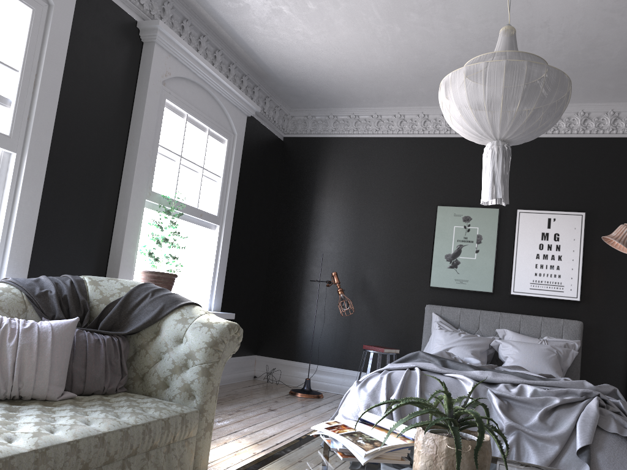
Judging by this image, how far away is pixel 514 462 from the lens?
224 centimetres

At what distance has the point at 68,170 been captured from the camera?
169 inches

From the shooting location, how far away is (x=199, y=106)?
5769 millimetres

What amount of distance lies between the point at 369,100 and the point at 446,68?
140cm

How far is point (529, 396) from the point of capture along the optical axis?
4.06 m

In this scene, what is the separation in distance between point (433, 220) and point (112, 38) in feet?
14.3

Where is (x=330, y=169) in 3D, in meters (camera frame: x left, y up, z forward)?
(-0.25, 1.08, 7.69)

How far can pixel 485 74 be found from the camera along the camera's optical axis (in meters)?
3.07

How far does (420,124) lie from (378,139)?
0.61 m

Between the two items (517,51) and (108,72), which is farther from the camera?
(108,72)

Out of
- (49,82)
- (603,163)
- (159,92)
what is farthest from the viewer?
(603,163)

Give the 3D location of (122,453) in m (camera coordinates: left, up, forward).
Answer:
(0.91, -0.99, 2.60)

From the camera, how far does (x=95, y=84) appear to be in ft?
14.7

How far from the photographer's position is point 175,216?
5164 millimetres

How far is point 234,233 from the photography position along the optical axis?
270 inches

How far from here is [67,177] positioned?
14.1 ft

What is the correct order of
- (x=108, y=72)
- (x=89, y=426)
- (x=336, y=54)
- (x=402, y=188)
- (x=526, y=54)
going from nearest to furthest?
(x=89, y=426), (x=526, y=54), (x=108, y=72), (x=336, y=54), (x=402, y=188)

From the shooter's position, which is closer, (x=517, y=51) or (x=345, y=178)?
(x=517, y=51)

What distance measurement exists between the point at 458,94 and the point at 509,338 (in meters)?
3.91

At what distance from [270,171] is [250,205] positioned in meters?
0.75

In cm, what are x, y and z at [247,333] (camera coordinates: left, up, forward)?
(90, -119, 738)

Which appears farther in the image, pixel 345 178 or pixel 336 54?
pixel 345 178

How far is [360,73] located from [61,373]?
16.0 feet
